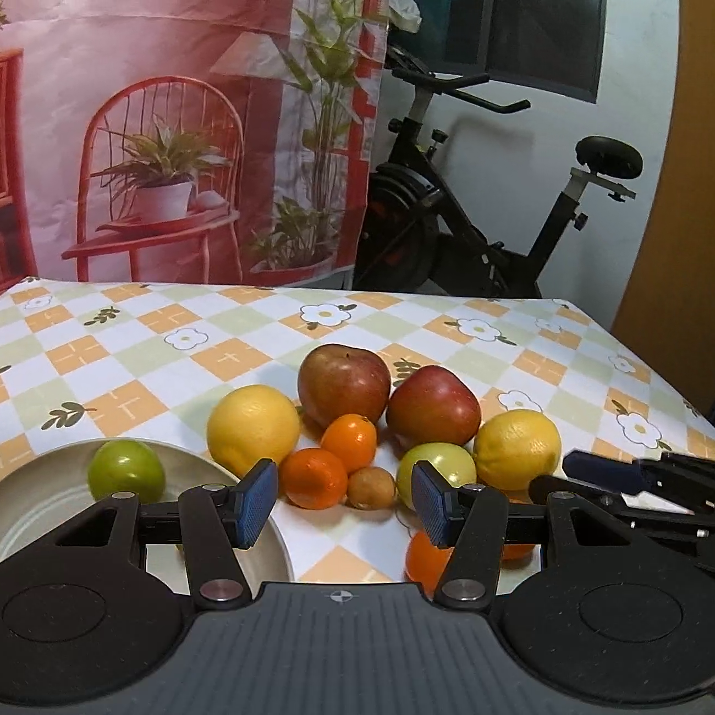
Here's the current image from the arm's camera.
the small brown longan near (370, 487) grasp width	2.8 centimeters.
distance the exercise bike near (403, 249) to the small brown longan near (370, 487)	126.6 centimeters.
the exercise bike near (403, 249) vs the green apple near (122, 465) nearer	The green apple.
